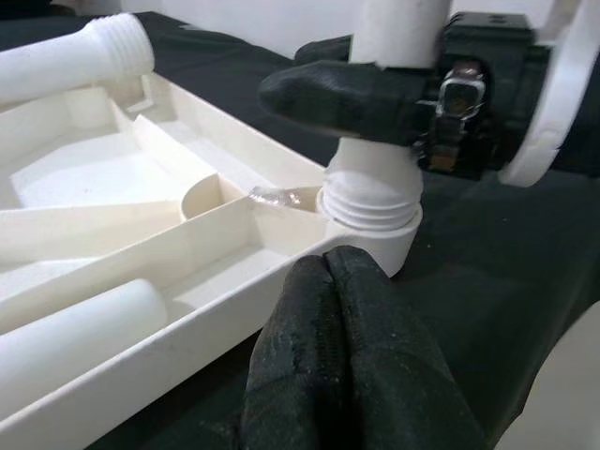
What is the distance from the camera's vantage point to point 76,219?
0.21 meters

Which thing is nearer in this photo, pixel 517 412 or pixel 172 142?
pixel 517 412

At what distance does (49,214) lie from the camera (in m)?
0.21

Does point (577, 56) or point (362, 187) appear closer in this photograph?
point (577, 56)

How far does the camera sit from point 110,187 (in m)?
0.28

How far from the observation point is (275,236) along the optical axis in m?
0.22

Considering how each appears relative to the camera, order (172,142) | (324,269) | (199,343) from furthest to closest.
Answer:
(172,142), (199,343), (324,269)

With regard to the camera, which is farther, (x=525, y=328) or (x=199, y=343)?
(x=525, y=328)

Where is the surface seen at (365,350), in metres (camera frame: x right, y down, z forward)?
(0.010, 0.020, 0.061)

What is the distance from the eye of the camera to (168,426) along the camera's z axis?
0.15 meters

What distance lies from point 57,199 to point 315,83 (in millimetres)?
224

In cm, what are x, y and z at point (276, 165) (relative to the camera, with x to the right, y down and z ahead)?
(-2.0, -4.3, 26.9)

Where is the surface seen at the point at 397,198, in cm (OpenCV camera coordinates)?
(4.4, -1.3, 18.2)

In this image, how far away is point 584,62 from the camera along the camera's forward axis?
0.380 feet

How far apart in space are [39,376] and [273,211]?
125 millimetres

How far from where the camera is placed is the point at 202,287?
206 mm

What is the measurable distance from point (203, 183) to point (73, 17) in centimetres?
71.9

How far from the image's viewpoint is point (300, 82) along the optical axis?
137 mm

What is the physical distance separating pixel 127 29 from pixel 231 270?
0.25 metres

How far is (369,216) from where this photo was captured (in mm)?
187

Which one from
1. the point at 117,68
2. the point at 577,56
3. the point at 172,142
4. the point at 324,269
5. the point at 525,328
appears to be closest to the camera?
the point at 324,269

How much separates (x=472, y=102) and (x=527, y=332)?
0.442 ft

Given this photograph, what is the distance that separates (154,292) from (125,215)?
0.06 meters
